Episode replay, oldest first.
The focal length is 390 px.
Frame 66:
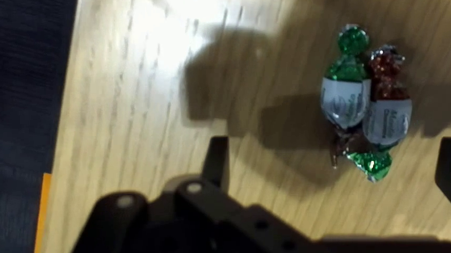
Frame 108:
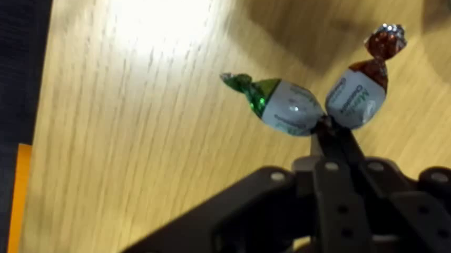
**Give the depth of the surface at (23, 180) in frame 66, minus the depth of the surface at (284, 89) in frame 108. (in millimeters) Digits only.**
890

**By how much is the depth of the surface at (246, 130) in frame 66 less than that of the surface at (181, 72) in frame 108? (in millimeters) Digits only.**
70

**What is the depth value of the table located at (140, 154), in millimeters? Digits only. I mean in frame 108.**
287

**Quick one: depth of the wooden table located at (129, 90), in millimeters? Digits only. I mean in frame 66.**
178

